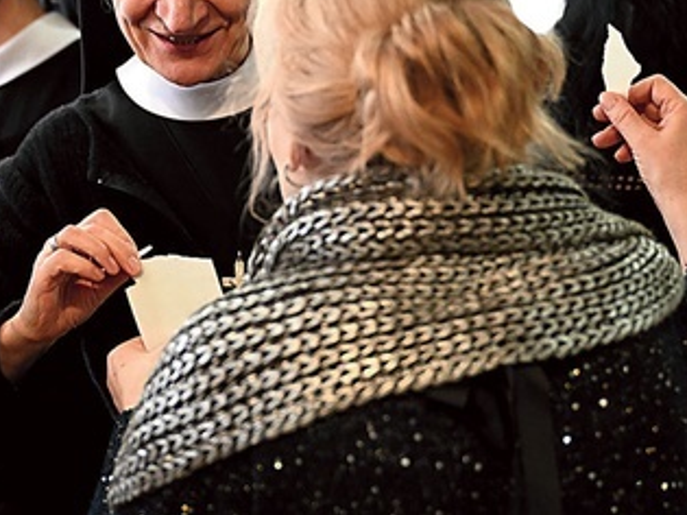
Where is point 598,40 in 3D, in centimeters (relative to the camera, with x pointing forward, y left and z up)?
(244, -35, 30)

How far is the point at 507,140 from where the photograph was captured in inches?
60.2

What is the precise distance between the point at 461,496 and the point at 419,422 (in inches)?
2.8

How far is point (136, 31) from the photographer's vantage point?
7.11ft

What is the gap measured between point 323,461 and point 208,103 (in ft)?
2.75

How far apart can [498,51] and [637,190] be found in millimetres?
862

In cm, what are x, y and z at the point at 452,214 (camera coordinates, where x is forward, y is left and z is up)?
(150, -9, 4)

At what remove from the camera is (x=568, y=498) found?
1.50 metres

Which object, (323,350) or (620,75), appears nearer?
(323,350)

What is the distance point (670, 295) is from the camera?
163 cm

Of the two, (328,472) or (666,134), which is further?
(666,134)

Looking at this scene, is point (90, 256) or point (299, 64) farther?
point (90, 256)

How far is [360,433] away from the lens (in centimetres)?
145

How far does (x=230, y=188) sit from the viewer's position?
2184 millimetres

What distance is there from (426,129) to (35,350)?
77cm

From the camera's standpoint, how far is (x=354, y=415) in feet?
4.75

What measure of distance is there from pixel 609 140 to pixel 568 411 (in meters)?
0.75

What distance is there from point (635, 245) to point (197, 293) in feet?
1.56

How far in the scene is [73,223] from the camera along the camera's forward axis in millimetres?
2163

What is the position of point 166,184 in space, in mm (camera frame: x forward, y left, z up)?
(2165, 217, 90)

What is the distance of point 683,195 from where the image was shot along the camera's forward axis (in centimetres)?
203
